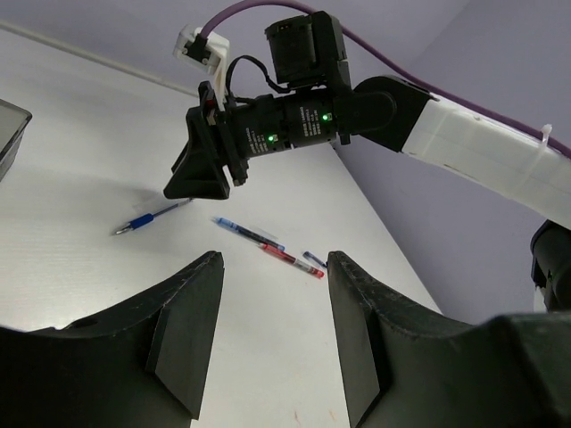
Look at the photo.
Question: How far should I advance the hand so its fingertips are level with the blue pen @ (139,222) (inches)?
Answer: 6.3

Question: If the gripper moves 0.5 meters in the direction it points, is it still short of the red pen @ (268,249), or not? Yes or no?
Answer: no

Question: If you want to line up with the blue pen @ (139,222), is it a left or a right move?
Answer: left

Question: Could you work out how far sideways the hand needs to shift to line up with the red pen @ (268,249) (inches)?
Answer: left 0.8

